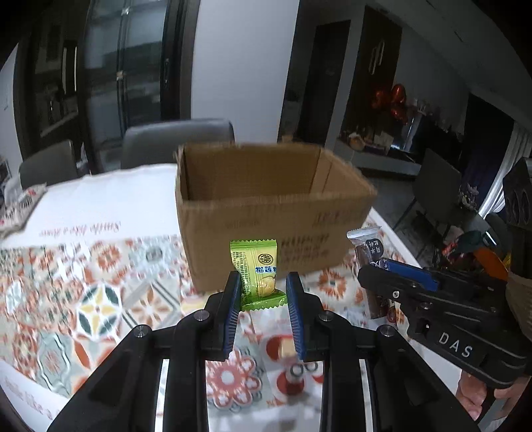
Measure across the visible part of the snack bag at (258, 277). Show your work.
Actual span ≈ 4.3 cm
Endpoints: (252, 240), (264, 308)
Span in the image = √((264 − 252)² + (308 − 240)²) = 69 px
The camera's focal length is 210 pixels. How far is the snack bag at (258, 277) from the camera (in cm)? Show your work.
Distance = focal length × actual span ÷ span in the image = 210 × 4.3 ÷ 69 = 13.1 cm
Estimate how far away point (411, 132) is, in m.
2.321
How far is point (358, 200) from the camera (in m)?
0.218
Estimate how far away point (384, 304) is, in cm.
13.0
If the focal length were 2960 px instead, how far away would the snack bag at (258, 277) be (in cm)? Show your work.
Distance = focal length × actual span ÷ span in the image = 2960 × 4.3 ÷ 69 = 184.5 cm
